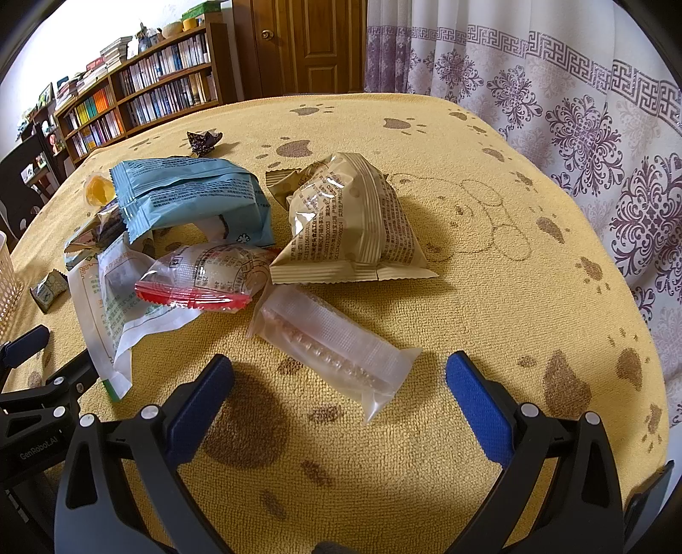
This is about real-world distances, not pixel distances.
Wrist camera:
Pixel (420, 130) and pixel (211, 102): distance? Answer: 58.3 inches
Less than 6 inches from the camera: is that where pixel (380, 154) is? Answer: no
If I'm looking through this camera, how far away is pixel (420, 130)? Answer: 10.7 inches
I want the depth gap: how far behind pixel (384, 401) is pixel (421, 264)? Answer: 1.6 inches
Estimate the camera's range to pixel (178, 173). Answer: 4.3 inches
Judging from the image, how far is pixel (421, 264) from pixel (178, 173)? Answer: 5.3 inches
